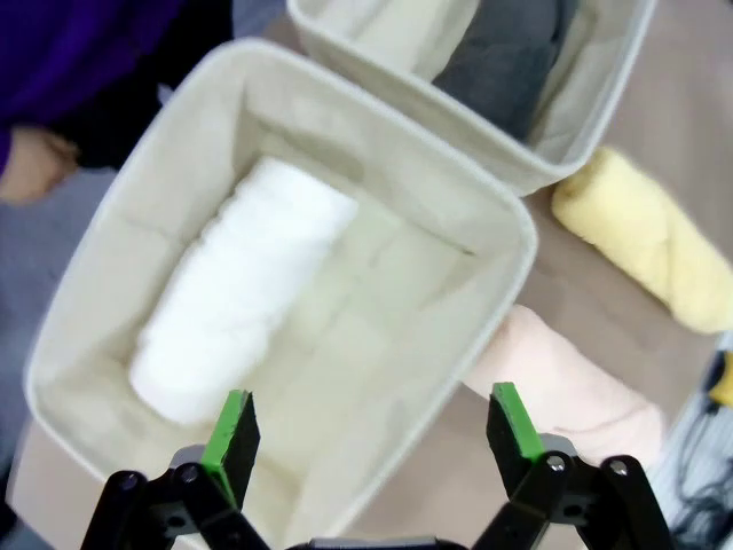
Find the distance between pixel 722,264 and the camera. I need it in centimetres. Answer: 28.7 cm.
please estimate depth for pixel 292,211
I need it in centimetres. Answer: 26.9 cm.
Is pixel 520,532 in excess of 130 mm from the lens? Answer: No.
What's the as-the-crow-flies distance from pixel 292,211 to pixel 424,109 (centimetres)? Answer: 10.9 cm.
